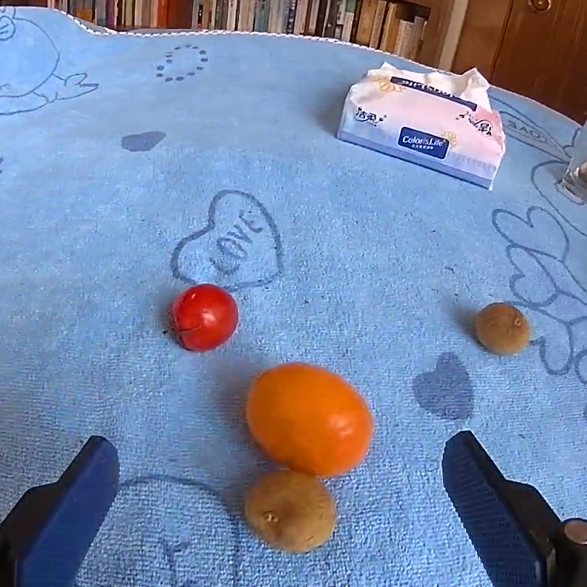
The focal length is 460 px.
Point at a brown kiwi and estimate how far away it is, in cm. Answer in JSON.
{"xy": [289, 509], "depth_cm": 12.7}
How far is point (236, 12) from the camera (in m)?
1.200
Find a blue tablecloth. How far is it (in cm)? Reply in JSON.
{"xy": [3, 285], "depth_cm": 19.1}
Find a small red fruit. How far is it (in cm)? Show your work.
Pixel: (203, 316)
Edges: (175, 336), (232, 298)
Apparent span = sqrt((232 - 175)**2 + (336 - 298)**2) = 69 px
True span ~ 2.7 cm
Depth = focal length * true span / apparent span = 460 * 2.7 / 69 = 18.0 cm
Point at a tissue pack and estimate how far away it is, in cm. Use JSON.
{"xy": [422, 125], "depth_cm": 30.6}
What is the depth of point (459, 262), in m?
0.254
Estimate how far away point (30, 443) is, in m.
0.143
